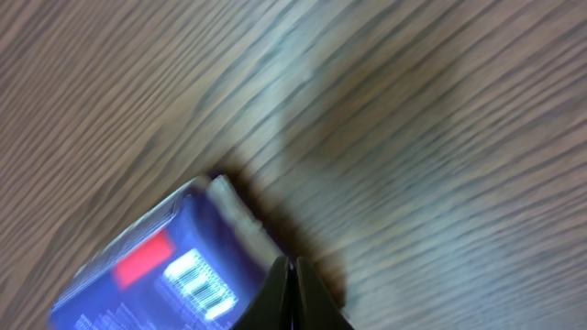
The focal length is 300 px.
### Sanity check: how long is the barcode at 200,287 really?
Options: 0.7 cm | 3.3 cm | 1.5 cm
3.3 cm

